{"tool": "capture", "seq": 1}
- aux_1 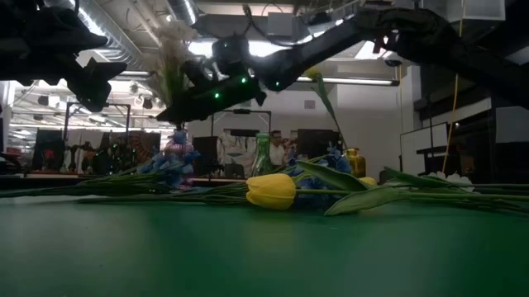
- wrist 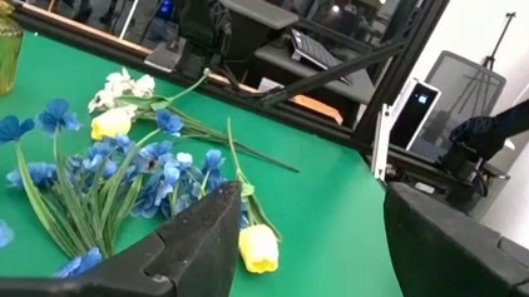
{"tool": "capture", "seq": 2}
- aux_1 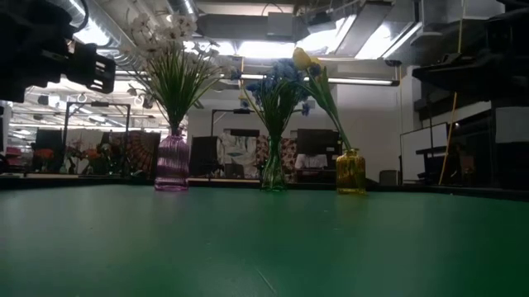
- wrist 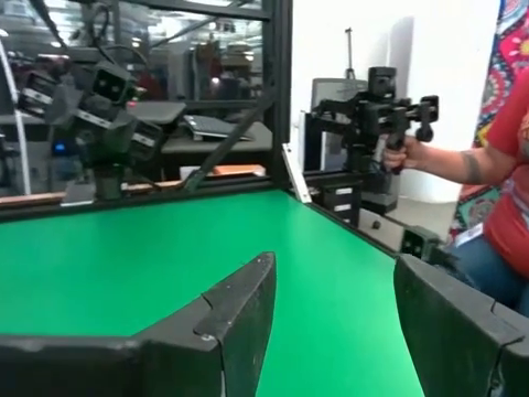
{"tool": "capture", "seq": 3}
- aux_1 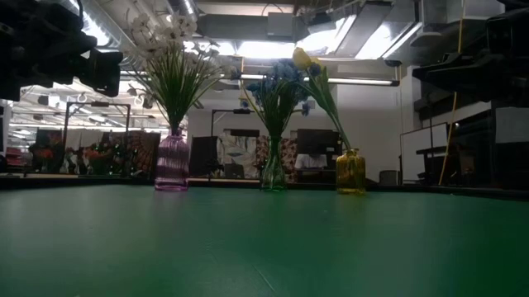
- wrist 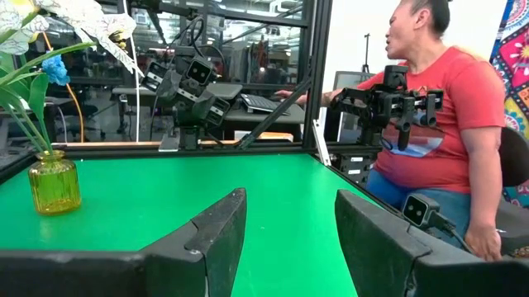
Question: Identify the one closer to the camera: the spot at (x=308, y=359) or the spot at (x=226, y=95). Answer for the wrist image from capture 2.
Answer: the spot at (x=308, y=359)

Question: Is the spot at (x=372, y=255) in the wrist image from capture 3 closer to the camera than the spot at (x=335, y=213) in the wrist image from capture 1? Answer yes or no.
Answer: yes

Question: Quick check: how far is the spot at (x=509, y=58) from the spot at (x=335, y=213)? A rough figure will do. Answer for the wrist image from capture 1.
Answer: 131 inches

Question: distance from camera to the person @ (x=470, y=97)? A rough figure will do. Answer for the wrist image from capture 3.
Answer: 28 inches

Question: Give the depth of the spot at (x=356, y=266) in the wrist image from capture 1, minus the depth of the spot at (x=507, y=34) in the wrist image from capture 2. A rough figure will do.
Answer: -49 inches

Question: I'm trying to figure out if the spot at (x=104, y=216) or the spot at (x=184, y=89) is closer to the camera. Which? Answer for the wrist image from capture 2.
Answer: the spot at (x=104, y=216)

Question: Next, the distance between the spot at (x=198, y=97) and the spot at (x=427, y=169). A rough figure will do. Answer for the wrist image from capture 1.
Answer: 20 inches

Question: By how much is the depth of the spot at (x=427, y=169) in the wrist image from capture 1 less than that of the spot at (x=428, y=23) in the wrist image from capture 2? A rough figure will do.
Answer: 78 inches

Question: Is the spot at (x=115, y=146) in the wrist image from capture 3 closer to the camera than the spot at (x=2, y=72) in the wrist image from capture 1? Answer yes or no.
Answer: no

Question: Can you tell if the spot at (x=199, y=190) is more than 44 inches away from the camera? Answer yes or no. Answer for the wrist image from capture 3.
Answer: no

